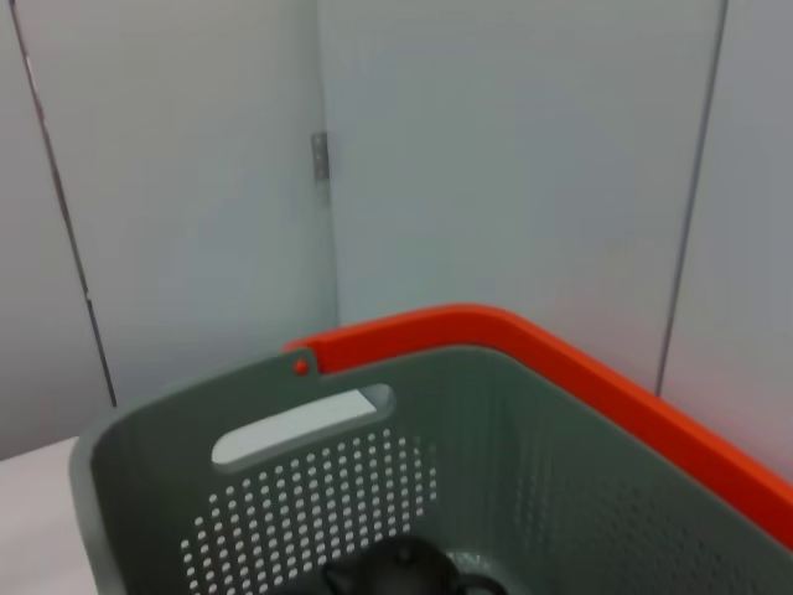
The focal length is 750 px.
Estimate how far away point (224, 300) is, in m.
0.756
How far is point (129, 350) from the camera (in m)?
0.739
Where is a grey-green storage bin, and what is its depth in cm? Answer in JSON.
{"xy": [504, 449], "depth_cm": 47.6}
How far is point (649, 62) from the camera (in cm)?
35.1
